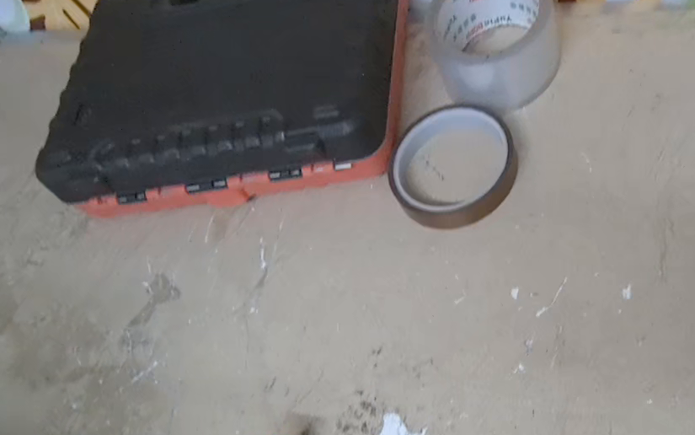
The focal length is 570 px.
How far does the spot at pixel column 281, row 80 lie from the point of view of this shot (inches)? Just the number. 17.8
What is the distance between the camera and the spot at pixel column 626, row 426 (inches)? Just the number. 10.9
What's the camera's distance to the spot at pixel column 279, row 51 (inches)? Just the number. 18.5
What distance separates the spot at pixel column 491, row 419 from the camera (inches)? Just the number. 12.4
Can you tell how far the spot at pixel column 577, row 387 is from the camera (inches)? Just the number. 11.9
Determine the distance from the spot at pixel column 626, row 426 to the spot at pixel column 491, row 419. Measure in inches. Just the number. 3.1
